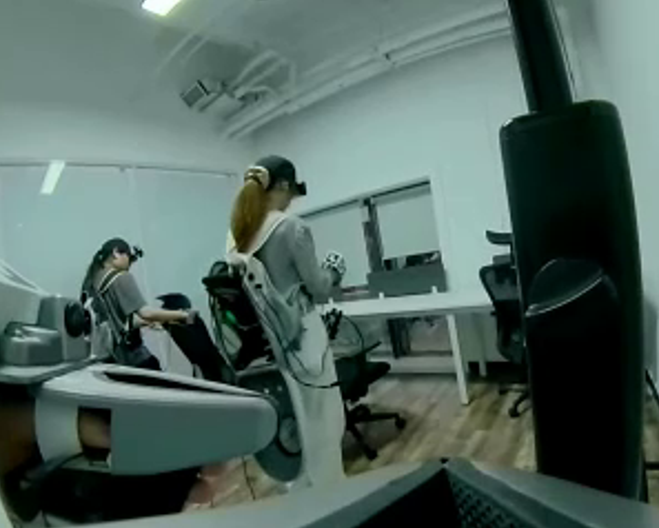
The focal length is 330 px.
### Can you tell if the point at (502, 291) is closer to the camera than the point at (504, 83)? Return a boolean.
True

### Which one is deeper in the image, the point at (329, 225) or the point at (440, 3)?
The point at (329, 225)

### What's the distance between the point at (398, 298) and the point at (502, 291)? (Unit: meters) No need to be exact.
Approximately 1.3 metres

### Report the depth value at the point at (398, 298). (Unit: meters) No need to be exact.
Approximately 3.0 metres

### what depth is the point at (345, 98) at
(Unit: meters) No need to be exact.
Approximately 3.4 metres

### Please verify whether the lens is less than 2 metres from the point at (413, 165). Return a boolean.
False

